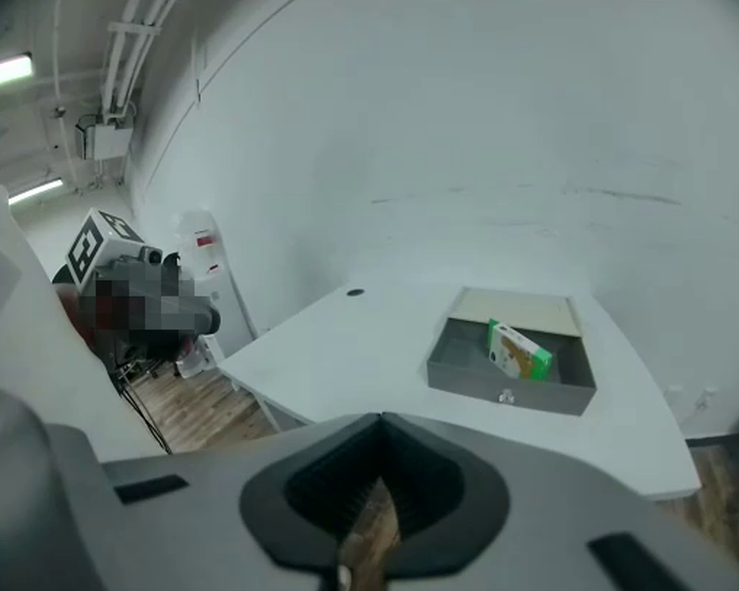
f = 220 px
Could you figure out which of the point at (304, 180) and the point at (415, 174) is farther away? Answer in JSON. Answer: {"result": "point at (304, 180)"}
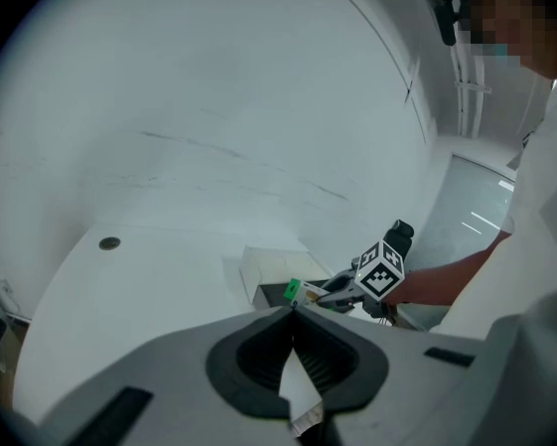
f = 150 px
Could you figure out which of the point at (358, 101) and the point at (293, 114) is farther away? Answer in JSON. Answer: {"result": "point at (358, 101)"}
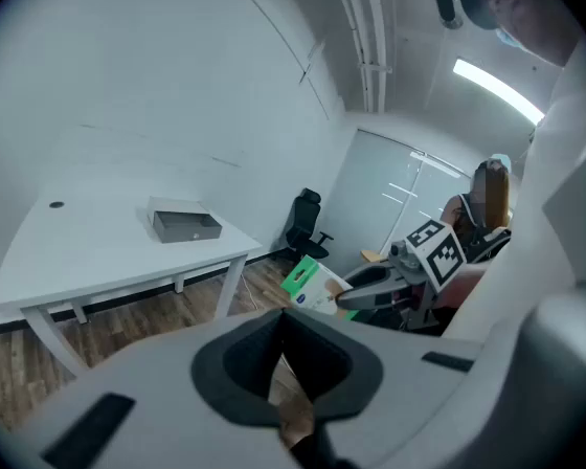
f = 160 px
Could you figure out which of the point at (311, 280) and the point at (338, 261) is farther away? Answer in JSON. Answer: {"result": "point at (338, 261)"}
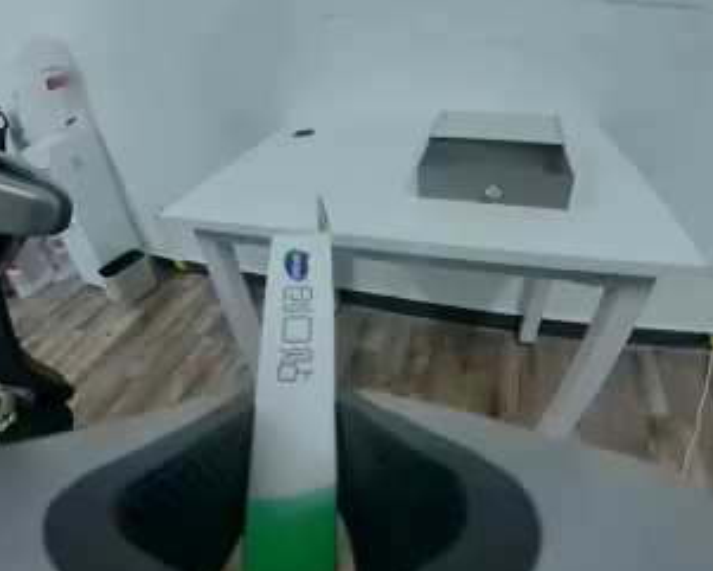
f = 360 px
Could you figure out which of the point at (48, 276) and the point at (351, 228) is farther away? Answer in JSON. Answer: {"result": "point at (48, 276)"}
